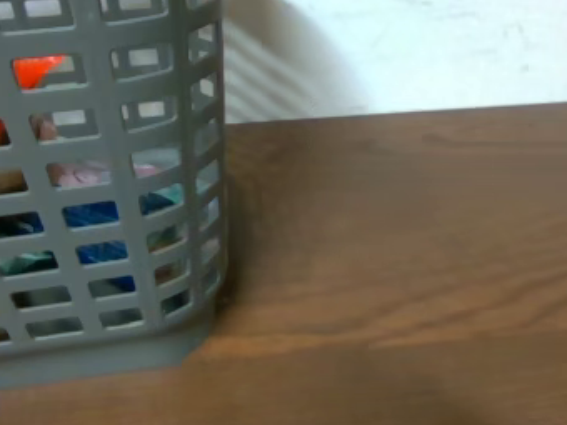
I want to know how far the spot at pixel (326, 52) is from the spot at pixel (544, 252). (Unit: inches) 12 in
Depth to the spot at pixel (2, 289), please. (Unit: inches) 10 in
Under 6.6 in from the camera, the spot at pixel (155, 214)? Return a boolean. false
